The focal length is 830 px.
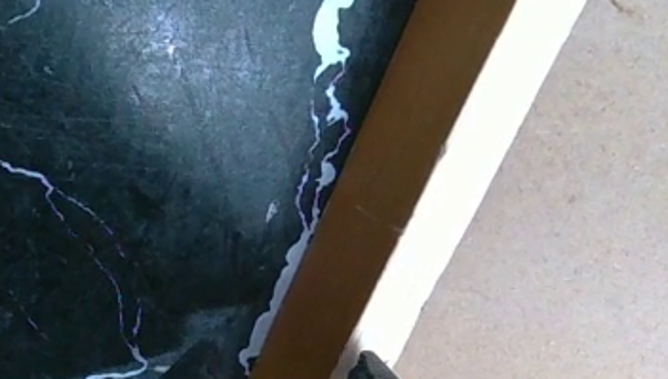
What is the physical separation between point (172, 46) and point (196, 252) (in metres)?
0.04

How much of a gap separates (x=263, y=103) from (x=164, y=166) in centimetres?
1.9

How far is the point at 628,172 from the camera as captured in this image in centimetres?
17.7

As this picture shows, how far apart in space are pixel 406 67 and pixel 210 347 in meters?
0.06

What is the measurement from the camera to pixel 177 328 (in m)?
0.15

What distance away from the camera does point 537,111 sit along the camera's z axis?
6.16 inches

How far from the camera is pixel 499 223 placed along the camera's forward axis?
16.7 centimetres

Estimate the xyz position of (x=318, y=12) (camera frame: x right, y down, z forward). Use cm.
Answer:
(-0.3, -2.8, 13.2)

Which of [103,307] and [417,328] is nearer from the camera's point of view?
[103,307]

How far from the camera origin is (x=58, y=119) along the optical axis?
117 mm

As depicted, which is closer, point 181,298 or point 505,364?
point 181,298

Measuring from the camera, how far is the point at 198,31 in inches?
4.82

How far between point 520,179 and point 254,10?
0.07m

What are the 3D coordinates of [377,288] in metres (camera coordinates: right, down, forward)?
(0.007, 0.017, 0.143)

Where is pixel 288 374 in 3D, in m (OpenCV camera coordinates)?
(-0.009, 0.036, 0.156)

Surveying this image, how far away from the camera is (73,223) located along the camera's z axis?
126 millimetres

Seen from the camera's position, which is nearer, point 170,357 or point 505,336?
point 170,357

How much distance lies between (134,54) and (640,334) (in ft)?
0.48

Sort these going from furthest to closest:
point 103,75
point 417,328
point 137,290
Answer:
point 417,328 > point 137,290 > point 103,75

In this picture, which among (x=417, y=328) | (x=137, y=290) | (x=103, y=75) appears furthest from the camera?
(x=417, y=328)

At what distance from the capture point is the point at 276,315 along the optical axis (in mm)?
160

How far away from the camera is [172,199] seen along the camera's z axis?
134 mm

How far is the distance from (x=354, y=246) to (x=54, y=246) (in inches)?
2.03
